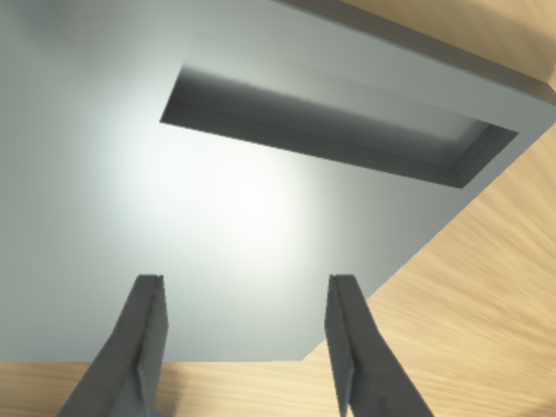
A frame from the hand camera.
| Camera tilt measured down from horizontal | 38 deg |
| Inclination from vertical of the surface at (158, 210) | 90 deg |
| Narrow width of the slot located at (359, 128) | 2.7 cm |
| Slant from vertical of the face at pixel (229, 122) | 0 deg |
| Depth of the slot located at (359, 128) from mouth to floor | 1.1 cm |
